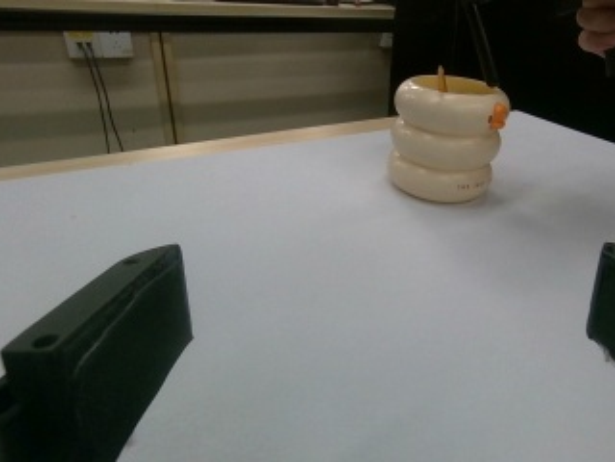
distance the cream holder at (442, 141) and the point at (467, 310)
6 inches
How far away from the viewer does the point at (239, 293) sit?
11 inches
Seen from the camera, which is farther off, the point at (329, 76) or the point at (460, 241)?
the point at (329, 76)
